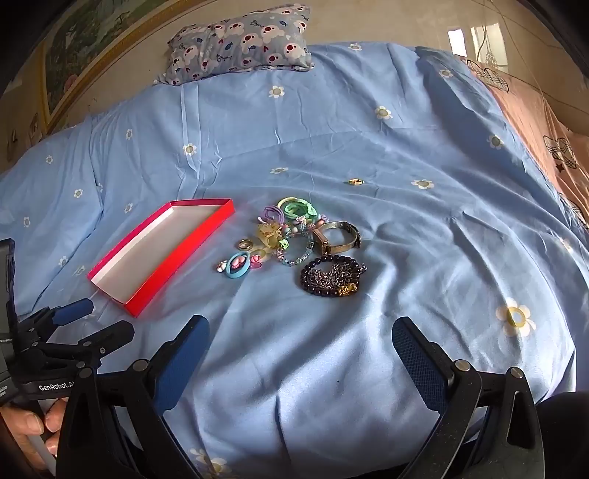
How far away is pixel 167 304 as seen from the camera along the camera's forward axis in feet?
0.799

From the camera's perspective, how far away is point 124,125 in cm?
57.9

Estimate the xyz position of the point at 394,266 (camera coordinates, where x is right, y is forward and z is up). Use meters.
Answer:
(0.100, 0.223, -0.015)

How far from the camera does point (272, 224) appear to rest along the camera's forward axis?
1.043 ft

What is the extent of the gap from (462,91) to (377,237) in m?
0.598

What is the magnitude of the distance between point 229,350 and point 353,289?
128mm

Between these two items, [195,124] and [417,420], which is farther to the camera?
[195,124]

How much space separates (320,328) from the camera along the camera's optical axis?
0.186 meters

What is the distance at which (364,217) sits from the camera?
308 mm

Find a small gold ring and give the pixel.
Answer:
(355, 181)

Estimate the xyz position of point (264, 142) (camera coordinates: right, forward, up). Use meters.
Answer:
(-0.100, 0.596, 0.320)

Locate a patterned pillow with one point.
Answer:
(243, 41)

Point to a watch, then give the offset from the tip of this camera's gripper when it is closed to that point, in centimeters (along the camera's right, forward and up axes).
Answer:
[337,238], offset (4.9, 16.5, 5.5)

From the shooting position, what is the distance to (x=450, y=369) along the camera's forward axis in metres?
0.060

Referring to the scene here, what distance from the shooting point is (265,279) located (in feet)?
0.837

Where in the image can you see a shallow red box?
(191, 243)

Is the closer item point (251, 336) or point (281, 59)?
point (251, 336)

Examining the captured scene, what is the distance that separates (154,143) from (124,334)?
0.745 meters

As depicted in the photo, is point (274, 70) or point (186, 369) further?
point (274, 70)

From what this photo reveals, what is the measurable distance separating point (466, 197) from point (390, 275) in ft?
0.798

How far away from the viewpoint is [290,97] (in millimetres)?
565

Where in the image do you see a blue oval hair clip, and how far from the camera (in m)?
[237, 266], 0.277 m
